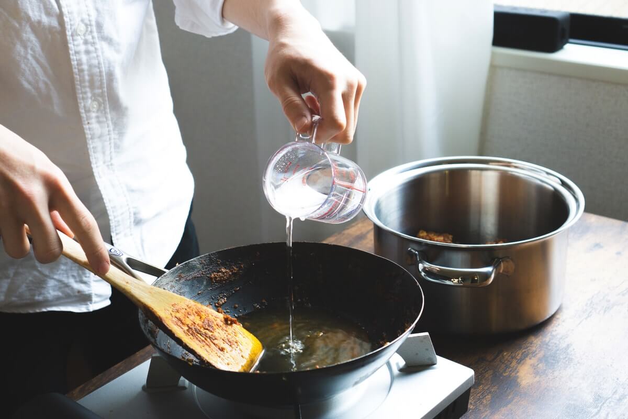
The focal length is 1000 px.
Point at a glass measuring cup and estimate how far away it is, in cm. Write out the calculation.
Location: (314, 181)
Opposite edges: (267, 163), (363, 200)
Size in the image = √((363 − 267)² + (200 − 163)²) = 103 px
Real size ≈ 10.2 cm
Depth = focal length × real size / size in the image = 1000 × 10.2 / 103 = 99.0 cm
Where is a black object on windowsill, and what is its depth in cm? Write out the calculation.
Location: (530, 28)
Opposite edges: (493, 25), (568, 32)
Size in the image = √((568 − 493)² + (32 − 25)²) = 75 px
Real size ≈ 11.8 cm
Depth = focal length × real size / size in the image = 1000 × 11.8 / 75 = 157.3 cm
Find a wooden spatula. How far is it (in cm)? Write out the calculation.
Location: (182, 318)
Opposite edges: (57, 232), (255, 364)
Size in the image = √((255 − 57)² + (364 − 232)²) = 238 px
Real size ≈ 21.9 cm
Depth = focal length × real size / size in the image = 1000 × 21.9 / 238 = 92.0 cm
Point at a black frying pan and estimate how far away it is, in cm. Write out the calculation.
Location: (315, 287)
Opposite edges: (142, 325), (421, 302)
Size in the image = √((421 − 142)² + (325 − 302)²) = 280 px
Real size ≈ 28.2 cm
Depth = focal length × real size / size in the image = 1000 × 28.2 / 280 = 100.7 cm
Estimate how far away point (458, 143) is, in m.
1.618
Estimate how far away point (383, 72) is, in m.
1.586
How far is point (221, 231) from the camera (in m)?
1.962
